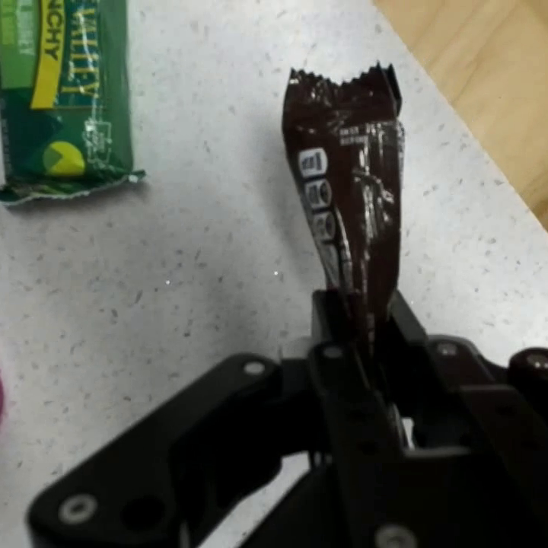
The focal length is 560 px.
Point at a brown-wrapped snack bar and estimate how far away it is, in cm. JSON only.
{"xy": [342, 126], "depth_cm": 14.6}
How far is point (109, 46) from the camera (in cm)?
18.4
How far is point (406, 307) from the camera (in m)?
0.152
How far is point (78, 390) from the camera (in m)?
0.219
